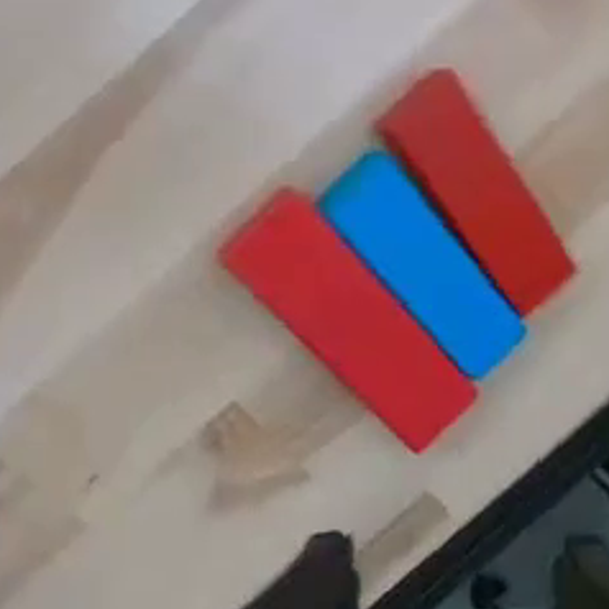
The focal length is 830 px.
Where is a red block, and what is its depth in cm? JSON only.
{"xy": [287, 254], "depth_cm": 23.1}
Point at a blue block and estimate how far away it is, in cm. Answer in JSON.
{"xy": [372, 203], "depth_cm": 23.3}
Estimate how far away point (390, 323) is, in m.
0.249
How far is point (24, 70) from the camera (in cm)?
20.8
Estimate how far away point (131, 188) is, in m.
0.227
